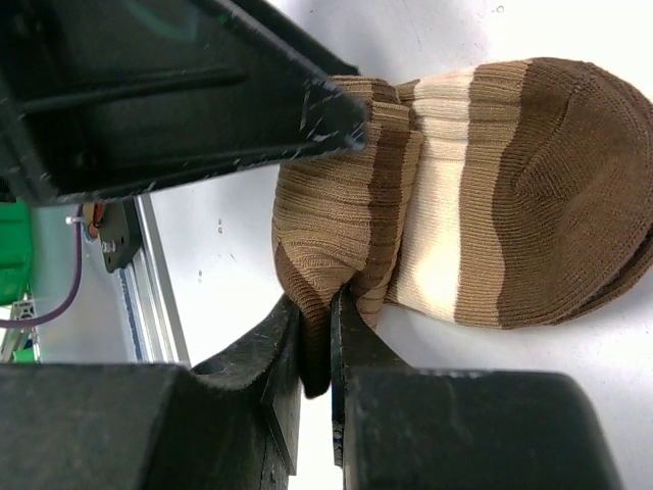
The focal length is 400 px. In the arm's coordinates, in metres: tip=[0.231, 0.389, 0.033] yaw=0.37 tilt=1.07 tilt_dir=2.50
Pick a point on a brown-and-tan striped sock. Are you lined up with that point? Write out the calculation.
Brown-and-tan striped sock: at (339, 206)
Where the gripper would land if lowered vertically: (358, 286)
Gap right in the picture ≈ 0.023 m (measured parallel to the ground, though from here the point appears left of the landing spot)
Gap up in the picture ≈ 0.030 m
Picture right, in the arm's axes = (cos(yaw), sin(yaw)) = (cos(0.37), sin(0.37)) = (0.932, 0.362)
Picture up, in the arm's axes = (-sin(yaw), cos(yaw)) = (-0.362, 0.932)
Move = gap right * picture right + gap up * picture up = 0.023 * (0.932, 0.362) + 0.030 * (-0.362, 0.932) = (0.011, 0.036) m
New position = tip + move = (0.231, 0.389) + (0.011, 0.036) = (0.242, 0.425) m
Distance to move = sqrt(0.011^2 + 0.036^2) = 0.038 m
Lined up (within 0.02 m)? 0.038 >= 0.02, so no
